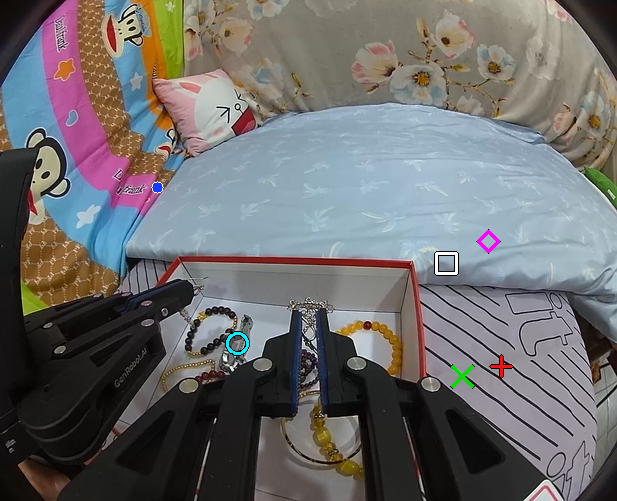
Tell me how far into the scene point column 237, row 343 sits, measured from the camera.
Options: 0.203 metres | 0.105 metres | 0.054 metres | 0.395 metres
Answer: 0.203 metres
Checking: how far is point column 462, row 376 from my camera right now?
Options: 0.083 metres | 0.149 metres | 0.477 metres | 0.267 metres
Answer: 0.149 metres
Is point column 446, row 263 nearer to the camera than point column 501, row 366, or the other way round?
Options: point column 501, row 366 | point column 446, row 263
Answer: point column 501, row 366
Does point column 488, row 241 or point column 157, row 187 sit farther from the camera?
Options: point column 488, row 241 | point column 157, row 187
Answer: point column 157, row 187
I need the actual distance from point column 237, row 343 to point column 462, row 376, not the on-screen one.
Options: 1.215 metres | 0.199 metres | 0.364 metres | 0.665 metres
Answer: 0.199 metres
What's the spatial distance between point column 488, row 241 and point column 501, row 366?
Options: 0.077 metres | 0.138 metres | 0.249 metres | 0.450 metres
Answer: 0.138 metres
